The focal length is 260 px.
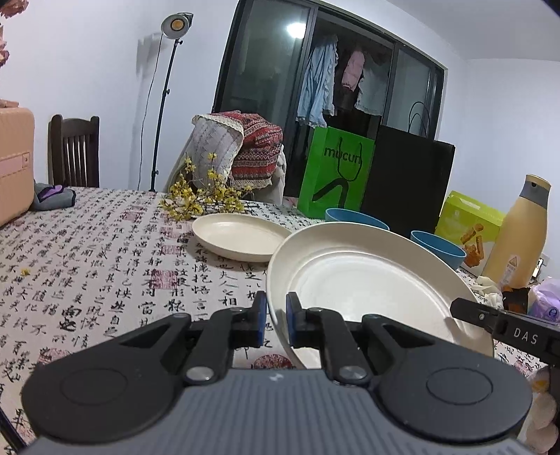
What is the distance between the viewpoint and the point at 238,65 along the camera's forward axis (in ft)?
6.184

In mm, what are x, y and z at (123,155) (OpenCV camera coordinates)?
(-1116, -558, 1596)

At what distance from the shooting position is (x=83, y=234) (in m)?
0.400

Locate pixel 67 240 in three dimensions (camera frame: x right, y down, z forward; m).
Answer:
(-0.383, 0.013, 0.364)

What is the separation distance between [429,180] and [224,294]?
27.84 inches

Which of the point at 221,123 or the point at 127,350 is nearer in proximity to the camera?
the point at 127,350

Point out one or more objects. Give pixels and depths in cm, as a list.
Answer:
- large cream plate (364, 280): 22.5 cm
- patterned tablecloth (105, 263): 34.1 cm
- green bag (336, 175): 76.4 cm
- black bag (410, 182): 74.1 cm

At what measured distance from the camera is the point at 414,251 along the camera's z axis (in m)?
0.243

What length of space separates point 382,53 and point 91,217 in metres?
3.205

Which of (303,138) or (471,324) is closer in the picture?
(471,324)

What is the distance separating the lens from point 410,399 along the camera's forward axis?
4.6 cm

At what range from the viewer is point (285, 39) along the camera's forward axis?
6.145 feet

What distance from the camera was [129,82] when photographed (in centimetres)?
135.6

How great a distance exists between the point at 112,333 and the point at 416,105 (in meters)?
3.208

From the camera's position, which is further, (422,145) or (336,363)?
(422,145)

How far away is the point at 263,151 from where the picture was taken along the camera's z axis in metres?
1.264

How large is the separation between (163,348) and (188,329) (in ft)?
0.066

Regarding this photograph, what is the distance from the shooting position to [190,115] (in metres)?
1.787
